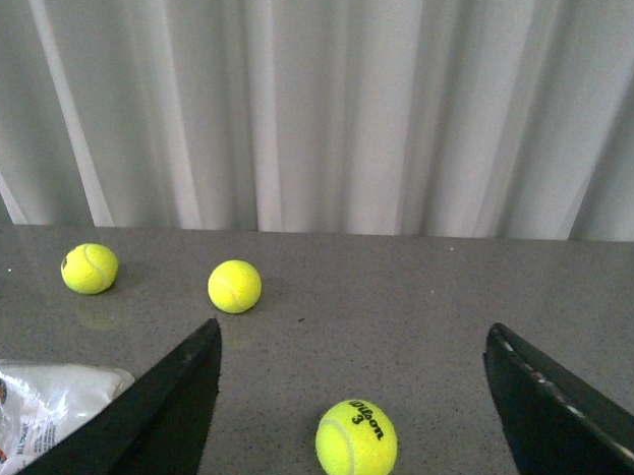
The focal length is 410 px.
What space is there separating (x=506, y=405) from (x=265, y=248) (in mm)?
592

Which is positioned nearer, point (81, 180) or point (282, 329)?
point (282, 329)

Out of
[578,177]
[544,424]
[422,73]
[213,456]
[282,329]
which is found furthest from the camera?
[578,177]

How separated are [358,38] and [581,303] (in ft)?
1.596

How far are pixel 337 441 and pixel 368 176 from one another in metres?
0.446

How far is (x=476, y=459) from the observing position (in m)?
0.362

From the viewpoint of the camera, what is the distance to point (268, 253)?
2.139ft

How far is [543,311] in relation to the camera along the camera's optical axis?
547 millimetres

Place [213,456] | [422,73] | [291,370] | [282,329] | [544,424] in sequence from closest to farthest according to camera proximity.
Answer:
[544,424], [213,456], [291,370], [282,329], [422,73]

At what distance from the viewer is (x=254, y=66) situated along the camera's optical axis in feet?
1.904

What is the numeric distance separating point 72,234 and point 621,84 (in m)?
0.885

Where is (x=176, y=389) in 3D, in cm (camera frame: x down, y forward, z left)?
(3.0, 7.8, 2.7)

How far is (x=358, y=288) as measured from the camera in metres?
0.581

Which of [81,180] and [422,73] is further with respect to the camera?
[81,180]

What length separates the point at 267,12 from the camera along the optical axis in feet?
1.750

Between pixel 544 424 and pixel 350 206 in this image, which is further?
pixel 350 206

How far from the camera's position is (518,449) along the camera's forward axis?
0.283 feet

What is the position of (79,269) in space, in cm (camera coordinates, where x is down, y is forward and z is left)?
(4.1, 51.4, 30.4)

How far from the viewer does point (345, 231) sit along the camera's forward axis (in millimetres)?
742

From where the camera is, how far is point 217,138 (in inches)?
25.57

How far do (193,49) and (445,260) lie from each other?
0.491 metres

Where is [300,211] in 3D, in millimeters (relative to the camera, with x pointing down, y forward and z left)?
(-46, 707, 28)

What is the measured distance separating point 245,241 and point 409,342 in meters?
0.326
